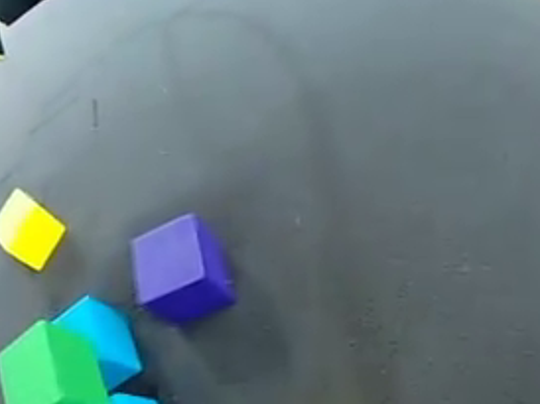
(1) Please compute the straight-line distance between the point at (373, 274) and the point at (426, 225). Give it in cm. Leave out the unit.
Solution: 3.3
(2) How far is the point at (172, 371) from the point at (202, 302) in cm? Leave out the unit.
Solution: 3.5
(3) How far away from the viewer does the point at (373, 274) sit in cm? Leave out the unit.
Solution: 16.5
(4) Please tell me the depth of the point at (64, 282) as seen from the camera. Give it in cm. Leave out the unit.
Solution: 21.0
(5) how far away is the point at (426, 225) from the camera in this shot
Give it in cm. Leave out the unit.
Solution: 17.0
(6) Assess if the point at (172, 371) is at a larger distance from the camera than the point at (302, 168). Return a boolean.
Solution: False
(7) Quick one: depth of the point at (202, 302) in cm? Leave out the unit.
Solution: 16.4
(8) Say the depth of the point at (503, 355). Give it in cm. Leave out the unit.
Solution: 13.2
